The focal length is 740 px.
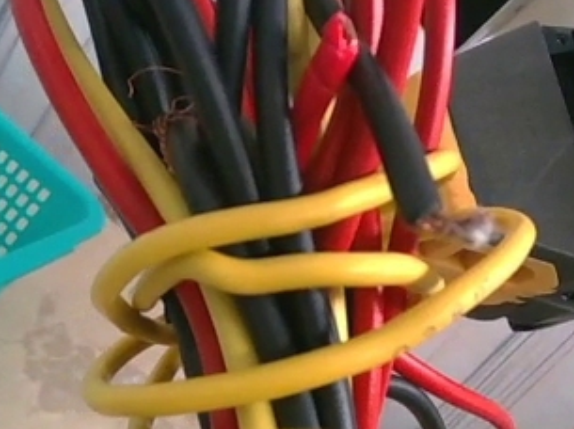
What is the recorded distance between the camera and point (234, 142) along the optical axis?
0.062 metres

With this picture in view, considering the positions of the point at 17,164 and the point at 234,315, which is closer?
the point at 234,315

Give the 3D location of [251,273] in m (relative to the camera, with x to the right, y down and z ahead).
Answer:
(-0.003, 0.005, 0.060)

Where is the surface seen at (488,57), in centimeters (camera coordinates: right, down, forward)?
(4.3, -3.4, 15.6)

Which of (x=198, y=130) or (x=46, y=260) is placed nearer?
(x=198, y=130)

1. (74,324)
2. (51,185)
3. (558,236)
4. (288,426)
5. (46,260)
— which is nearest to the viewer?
(288,426)

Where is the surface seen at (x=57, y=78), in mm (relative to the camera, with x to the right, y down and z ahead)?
(-21, -13, 68)

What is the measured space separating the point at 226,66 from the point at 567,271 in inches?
4.46

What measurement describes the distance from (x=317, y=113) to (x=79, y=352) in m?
0.529

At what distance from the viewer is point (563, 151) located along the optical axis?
0.511ft

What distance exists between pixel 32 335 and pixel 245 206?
1.712ft

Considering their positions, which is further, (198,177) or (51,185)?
(51,185)

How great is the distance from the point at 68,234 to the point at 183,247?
17.14 inches

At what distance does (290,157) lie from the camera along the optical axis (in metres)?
0.064

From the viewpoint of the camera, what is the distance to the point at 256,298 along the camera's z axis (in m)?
0.062

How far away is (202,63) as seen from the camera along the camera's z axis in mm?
62

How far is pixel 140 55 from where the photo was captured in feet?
0.218

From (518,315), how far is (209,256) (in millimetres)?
140

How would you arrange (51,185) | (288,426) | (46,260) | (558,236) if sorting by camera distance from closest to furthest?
(288,426), (558,236), (46,260), (51,185)

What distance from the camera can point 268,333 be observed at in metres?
0.061

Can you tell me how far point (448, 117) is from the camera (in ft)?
0.486

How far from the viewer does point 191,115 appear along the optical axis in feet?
0.212

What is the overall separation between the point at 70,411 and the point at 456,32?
1.306ft
